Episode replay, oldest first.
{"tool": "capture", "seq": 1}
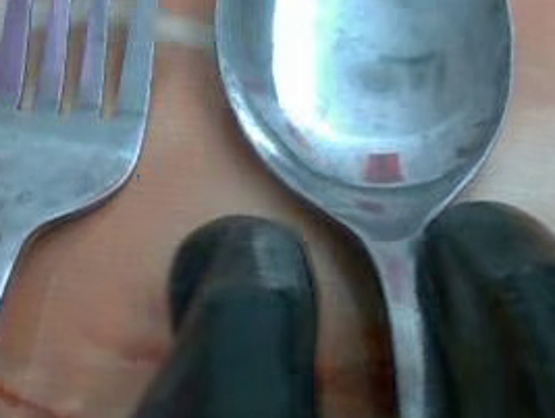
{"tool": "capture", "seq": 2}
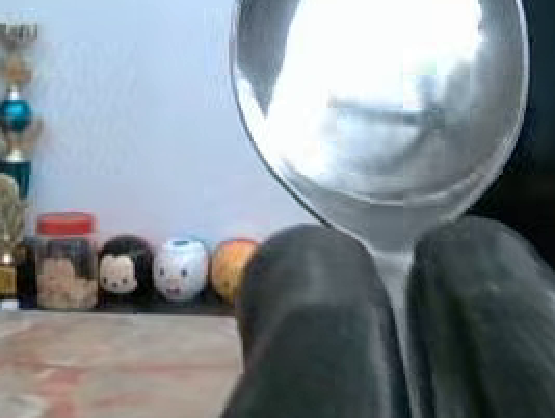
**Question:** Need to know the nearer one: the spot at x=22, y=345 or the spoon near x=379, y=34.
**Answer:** the spoon near x=379, y=34

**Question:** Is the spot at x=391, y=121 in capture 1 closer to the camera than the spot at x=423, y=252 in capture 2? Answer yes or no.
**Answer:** no

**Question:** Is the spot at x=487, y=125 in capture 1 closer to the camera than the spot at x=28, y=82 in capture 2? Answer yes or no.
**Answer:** yes

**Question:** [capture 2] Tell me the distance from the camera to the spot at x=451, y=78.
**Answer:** 115 millimeters

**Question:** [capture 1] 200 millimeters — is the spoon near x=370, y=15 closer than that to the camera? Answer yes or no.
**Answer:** yes

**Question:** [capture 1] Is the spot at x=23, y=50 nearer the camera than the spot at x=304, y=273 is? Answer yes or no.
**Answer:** no

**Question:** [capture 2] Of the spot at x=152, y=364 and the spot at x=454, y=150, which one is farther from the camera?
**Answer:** the spot at x=152, y=364

